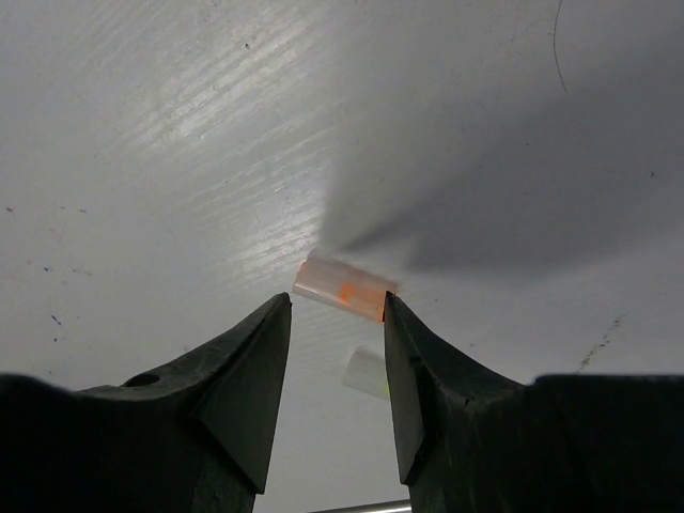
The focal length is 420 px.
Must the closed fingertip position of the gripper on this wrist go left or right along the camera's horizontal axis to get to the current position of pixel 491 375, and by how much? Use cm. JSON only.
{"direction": "right", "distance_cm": 3.3}

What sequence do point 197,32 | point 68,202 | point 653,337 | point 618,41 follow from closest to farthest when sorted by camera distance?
point 618,41, point 197,32, point 653,337, point 68,202

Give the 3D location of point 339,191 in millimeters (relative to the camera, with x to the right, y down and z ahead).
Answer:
(-4, -23, 156)

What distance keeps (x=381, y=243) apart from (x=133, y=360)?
15.7 centimetres

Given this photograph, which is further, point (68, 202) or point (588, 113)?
point (68, 202)

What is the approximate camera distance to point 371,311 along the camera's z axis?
6.79 inches

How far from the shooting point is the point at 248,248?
17.6 cm

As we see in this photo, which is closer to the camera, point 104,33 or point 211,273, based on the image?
point 104,33

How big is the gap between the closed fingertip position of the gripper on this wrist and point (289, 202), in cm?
4.4

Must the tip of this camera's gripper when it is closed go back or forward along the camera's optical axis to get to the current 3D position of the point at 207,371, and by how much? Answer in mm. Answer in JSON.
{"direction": "back", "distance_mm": 66}

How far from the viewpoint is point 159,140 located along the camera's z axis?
0.525 feet

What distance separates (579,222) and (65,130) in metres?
0.198

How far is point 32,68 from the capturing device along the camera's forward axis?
15.7cm

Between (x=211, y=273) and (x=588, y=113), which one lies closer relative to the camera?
(x=588, y=113)

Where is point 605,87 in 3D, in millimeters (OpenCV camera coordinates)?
(75, -49, 123)

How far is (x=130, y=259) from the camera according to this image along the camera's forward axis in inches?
7.55

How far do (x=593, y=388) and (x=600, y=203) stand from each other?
12.6cm

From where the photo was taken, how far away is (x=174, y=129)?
0.157m

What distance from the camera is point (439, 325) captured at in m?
0.175

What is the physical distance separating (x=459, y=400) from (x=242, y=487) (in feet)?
0.187

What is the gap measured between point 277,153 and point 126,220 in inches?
3.12

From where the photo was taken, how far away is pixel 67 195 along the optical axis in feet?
0.595

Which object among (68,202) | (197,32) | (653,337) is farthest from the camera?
(68,202)

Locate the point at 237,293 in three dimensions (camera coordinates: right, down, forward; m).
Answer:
(-0.051, 0.018, 0.189)

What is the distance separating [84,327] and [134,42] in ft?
0.496

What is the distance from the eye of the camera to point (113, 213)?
18.1 cm

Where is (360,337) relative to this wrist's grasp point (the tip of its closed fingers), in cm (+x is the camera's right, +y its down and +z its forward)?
(1.0, 1.8, 3.8)
